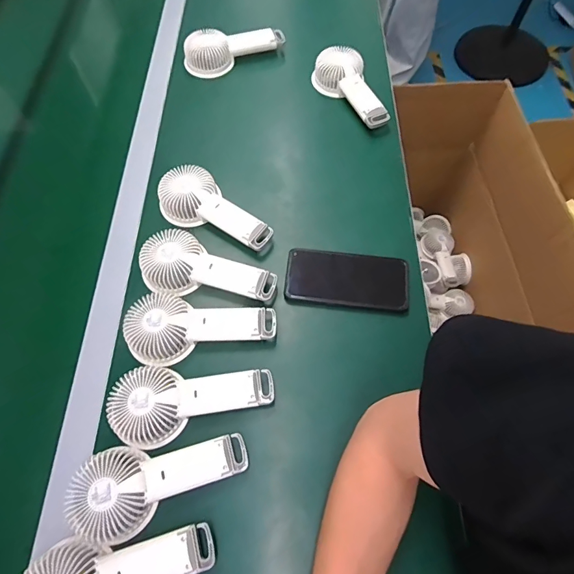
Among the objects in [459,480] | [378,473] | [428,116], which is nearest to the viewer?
[459,480]

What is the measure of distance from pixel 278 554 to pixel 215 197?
45.9 centimetres

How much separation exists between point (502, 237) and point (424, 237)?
24.2cm

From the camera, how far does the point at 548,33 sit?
1.986 m

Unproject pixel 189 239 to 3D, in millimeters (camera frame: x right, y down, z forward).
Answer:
(-128, -62, 506)

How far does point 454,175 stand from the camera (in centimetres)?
107.6

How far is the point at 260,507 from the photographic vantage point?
1.546 feet

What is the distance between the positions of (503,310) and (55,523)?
3.017 ft

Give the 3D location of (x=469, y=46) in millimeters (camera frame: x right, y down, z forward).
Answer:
(897, -1183, 1914)

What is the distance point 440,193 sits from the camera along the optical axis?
113.6 centimetres

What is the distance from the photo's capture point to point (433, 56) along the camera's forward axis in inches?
75.94

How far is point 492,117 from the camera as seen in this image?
0.906 m

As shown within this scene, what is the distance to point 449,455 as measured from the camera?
0.258m

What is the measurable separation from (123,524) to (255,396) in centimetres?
17.8

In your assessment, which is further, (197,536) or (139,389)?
(139,389)

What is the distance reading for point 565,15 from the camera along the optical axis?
209.4 centimetres

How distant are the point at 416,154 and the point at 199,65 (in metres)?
0.665

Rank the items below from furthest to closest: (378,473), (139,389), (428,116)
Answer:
(428,116)
(139,389)
(378,473)

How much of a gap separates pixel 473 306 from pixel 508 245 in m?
0.201

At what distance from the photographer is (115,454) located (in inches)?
15.79

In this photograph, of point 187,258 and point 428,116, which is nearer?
point 187,258

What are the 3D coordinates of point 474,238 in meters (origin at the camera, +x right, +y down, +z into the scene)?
(0.501, -0.129, 1.038)

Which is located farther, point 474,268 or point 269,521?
point 474,268
